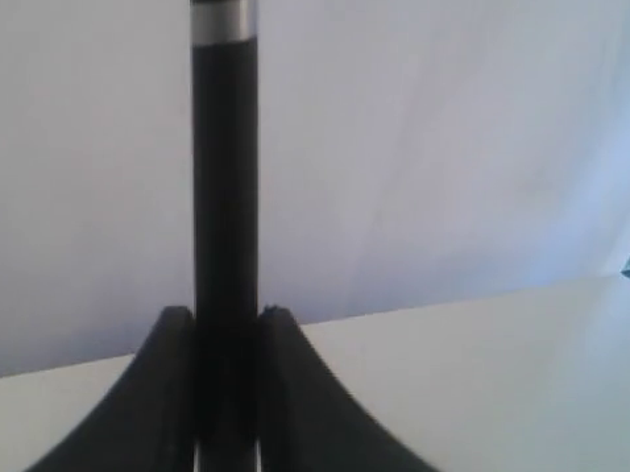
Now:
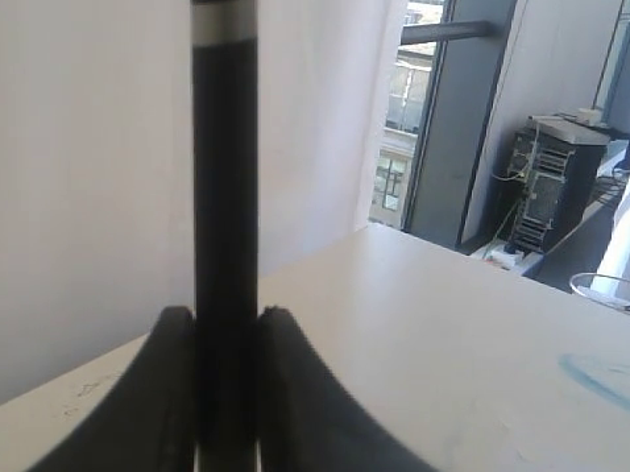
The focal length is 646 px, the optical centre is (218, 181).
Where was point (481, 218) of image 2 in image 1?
out of view
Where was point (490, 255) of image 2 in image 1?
out of view
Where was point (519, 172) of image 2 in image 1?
out of view
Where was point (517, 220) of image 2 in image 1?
out of view
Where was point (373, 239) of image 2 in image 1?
[620, 295]
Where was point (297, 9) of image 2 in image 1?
out of view
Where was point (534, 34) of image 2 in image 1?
out of view
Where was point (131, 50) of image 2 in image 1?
[385, 17]
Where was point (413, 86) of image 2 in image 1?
out of view
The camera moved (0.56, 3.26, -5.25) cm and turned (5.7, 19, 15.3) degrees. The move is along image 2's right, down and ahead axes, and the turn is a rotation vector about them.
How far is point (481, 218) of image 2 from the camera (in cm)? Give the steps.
Match in image 1: out of view, so can't triangulate
Estimated depth ≈ 258.6 cm
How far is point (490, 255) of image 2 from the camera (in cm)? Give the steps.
Match in image 1: out of view, so can't triangulate
Estimated depth ≈ 244.6 cm
